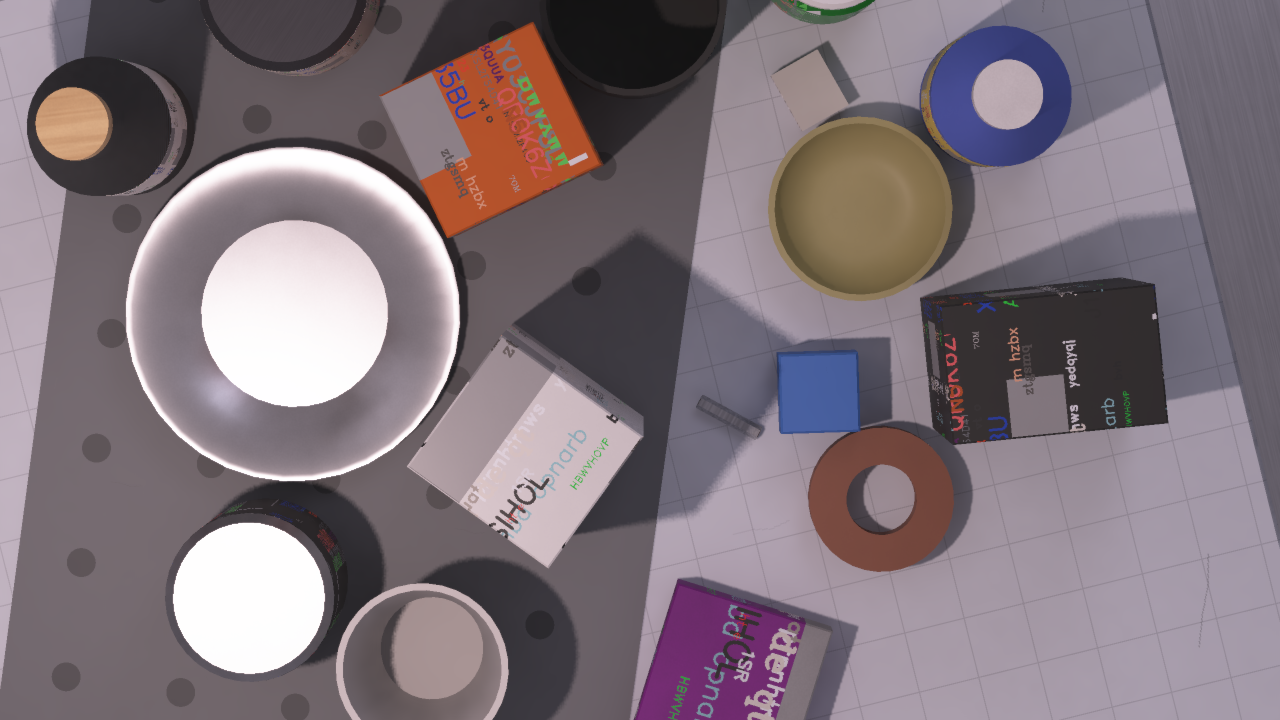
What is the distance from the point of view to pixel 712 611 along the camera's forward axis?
2300 millimetres

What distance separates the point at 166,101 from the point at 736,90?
0.275 meters

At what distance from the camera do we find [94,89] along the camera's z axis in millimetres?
2135

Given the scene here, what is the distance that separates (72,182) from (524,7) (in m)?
0.254

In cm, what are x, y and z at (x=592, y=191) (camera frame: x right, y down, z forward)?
(-2.2, -7.7, 232.2)

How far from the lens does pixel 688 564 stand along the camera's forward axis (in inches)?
91.70

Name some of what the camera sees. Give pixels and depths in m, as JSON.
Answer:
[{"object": "box", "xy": [529, 445], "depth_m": 2.141}]

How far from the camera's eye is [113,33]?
232.0 centimetres

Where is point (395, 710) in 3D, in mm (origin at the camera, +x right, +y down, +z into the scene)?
(-110, 157, 2284)

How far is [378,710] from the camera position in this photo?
226.3 cm

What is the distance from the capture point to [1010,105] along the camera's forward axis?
218.3 cm

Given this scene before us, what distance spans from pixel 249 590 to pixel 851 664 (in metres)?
0.292

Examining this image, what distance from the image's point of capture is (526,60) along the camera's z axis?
7.207 ft

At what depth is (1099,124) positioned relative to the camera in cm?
232.2

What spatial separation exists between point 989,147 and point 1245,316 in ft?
3.059
